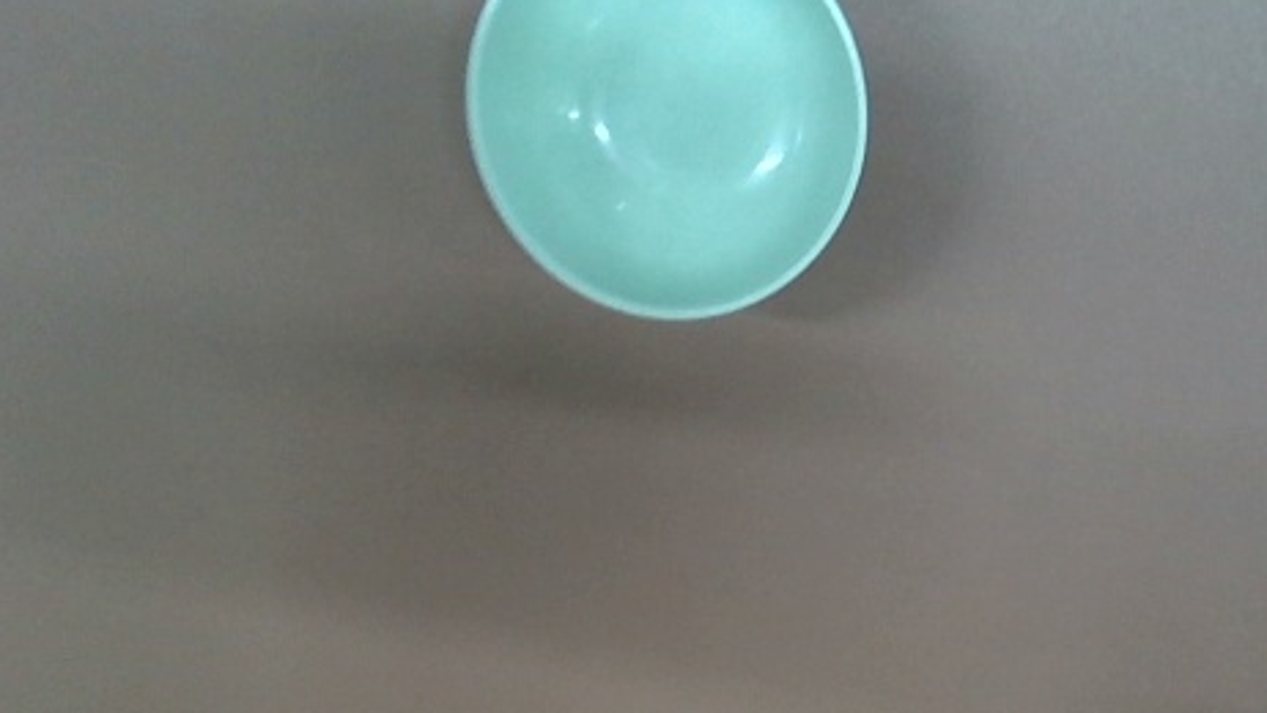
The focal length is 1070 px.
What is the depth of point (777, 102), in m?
0.389
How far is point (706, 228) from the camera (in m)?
0.405
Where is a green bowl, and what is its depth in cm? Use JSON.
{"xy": [667, 86], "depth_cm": 39.3}
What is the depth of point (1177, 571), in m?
0.465
